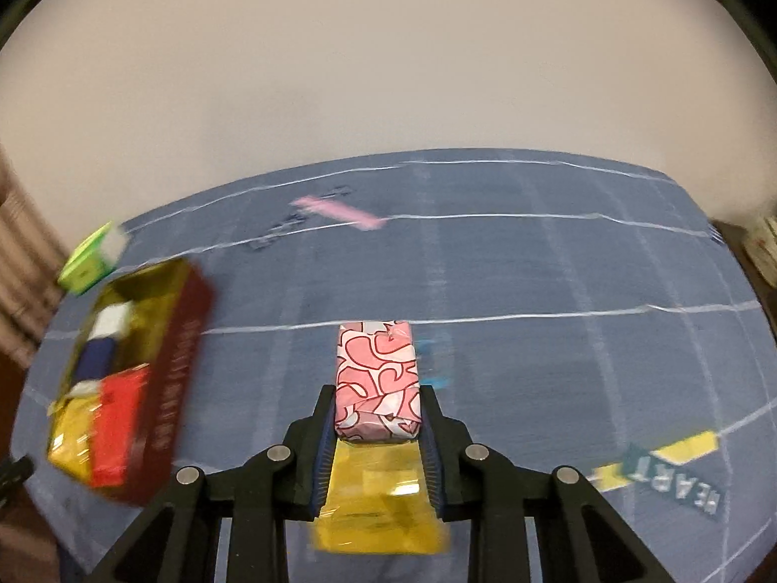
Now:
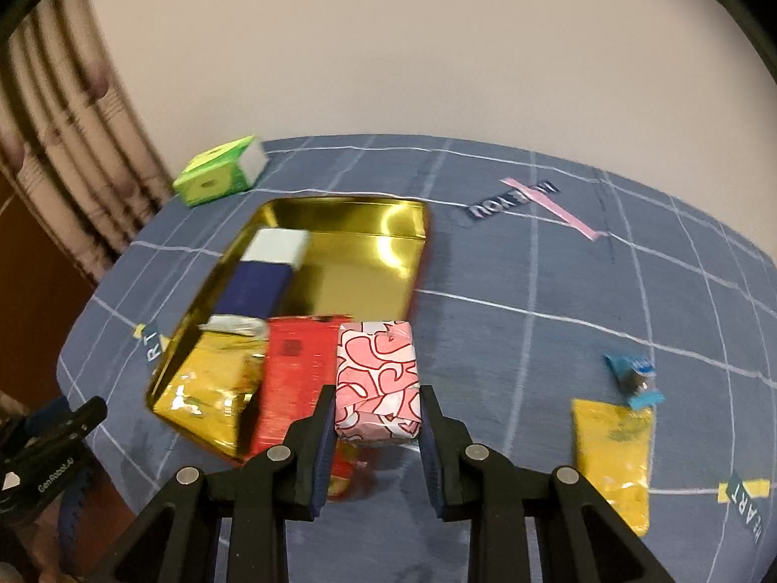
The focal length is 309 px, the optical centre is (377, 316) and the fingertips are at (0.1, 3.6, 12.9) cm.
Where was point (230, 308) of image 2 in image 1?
[82, 377]
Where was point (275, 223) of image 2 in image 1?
[115, 301]
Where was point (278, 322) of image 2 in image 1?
[105, 381]
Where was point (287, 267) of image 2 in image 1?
[112, 336]
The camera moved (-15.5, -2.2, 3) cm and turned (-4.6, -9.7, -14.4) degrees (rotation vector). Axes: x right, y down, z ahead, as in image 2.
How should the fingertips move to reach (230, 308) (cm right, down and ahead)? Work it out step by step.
Match in image 1: (82, 377)
Lens distortion: too large to triangulate
Depth: about 22.8 cm
Right of the camera: about -11.8 cm
Down from the camera: about -0.7 cm
Offset = (right, down, depth) - fingertips = (-11.8, -0.7, 22.8) - (0.1, 3.6, 12.9) = (-11.9, -4.3, 9.9) cm
If I closed now, would that point be between the fingertips? no
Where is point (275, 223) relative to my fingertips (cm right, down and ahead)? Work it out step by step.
Match in image 1: (115, 301)
Lens distortion: too large to triangulate
Depth: about 31.5 cm
Right of the camera: about -11.1 cm
Down from the camera: about -10.2 cm
Offset = (right, down, depth) - fingertips = (-11.1, -10.2, 31.5) - (0.1, 3.6, 12.9) = (-11.2, -13.8, 18.6) cm
If I closed now, would that point be between the fingertips? no
